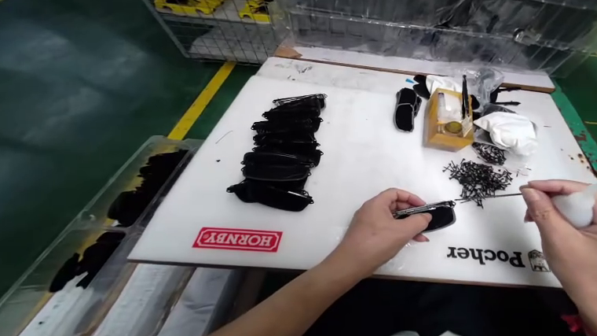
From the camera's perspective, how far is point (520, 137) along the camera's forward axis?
0.277 metres

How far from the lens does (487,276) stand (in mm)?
244

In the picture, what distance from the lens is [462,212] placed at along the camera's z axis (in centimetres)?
27.9

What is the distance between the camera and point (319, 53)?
1.601ft

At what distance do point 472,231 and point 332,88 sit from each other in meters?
0.370

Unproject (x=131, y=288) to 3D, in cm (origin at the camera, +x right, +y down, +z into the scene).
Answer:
(-36.4, 36.5, 75.8)

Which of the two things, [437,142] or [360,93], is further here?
[360,93]

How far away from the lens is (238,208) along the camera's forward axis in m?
0.332

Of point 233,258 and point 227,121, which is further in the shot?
point 227,121

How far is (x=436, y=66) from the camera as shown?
43.3cm

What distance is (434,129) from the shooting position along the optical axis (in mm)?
307

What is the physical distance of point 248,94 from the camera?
43.6cm

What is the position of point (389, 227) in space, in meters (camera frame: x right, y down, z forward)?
(0.088, 0.077, 0.230)

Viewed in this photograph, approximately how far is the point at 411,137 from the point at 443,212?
0.538 ft

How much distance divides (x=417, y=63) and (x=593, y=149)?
408 millimetres

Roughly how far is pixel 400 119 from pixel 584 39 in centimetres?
43.0

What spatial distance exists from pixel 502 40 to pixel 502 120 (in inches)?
10.45

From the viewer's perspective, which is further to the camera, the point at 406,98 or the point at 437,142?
the point at 406,98

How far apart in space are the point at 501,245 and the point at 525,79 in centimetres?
46.6

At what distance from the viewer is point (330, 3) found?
0.392m

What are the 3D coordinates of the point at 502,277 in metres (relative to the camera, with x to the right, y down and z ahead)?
(0.229, 0.169, 0.241)
